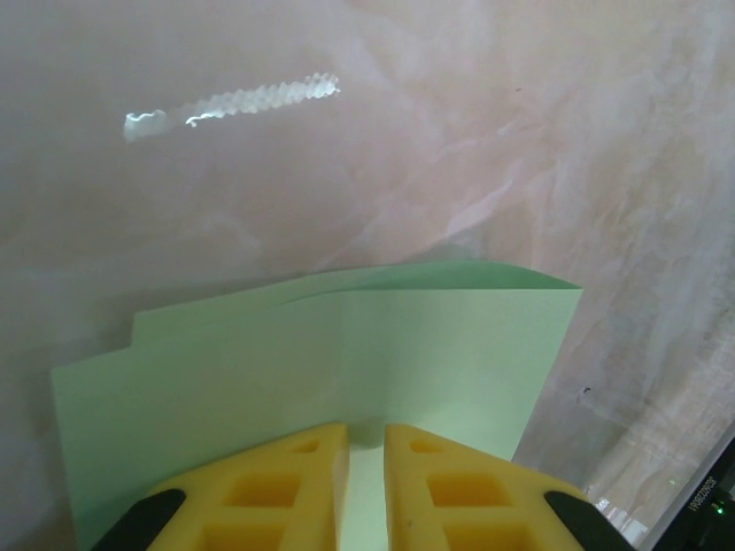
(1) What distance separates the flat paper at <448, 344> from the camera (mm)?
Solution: 97 mm
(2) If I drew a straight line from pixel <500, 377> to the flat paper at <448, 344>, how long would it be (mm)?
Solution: 23 mm
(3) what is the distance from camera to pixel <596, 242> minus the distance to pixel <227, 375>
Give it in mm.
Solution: 62 mm
